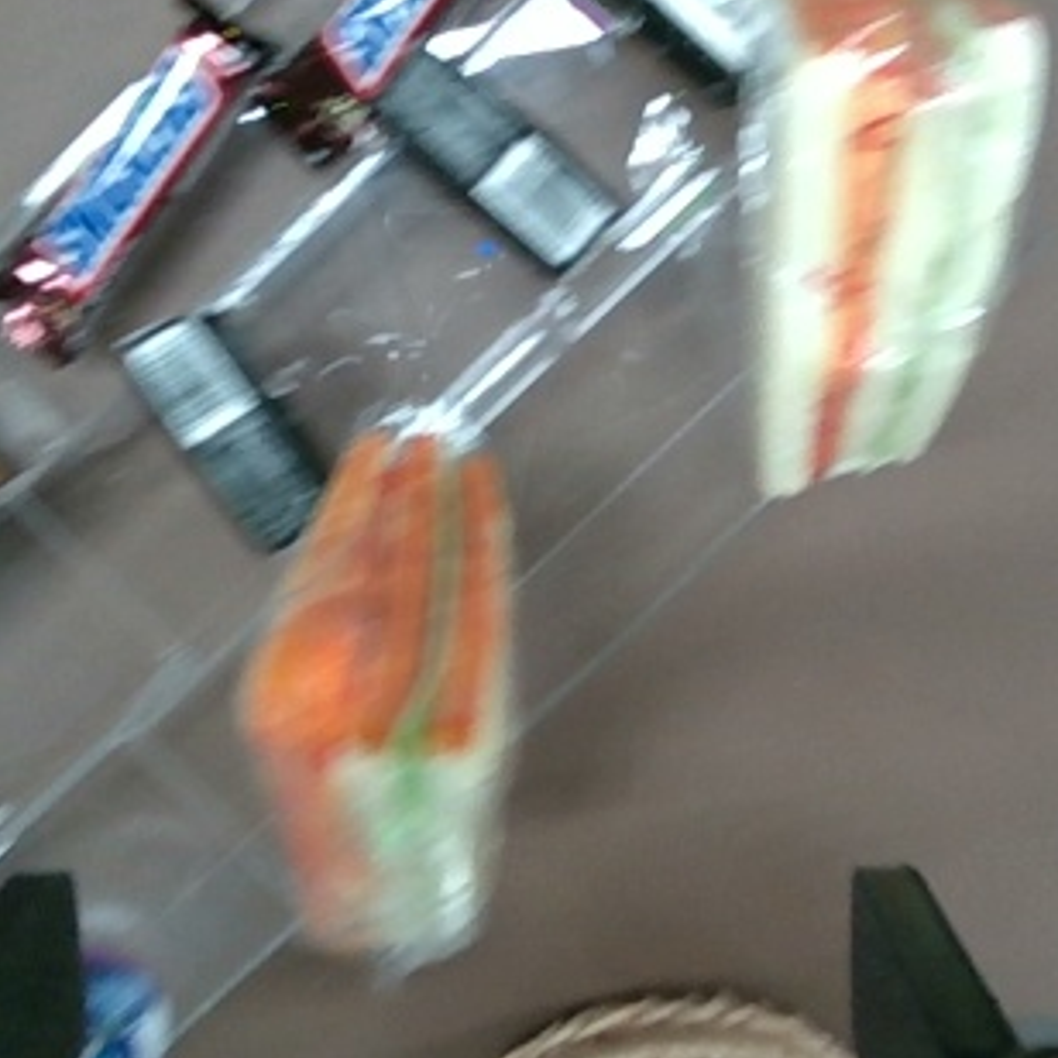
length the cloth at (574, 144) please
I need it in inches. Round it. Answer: not in view
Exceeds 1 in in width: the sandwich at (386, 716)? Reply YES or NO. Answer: YES
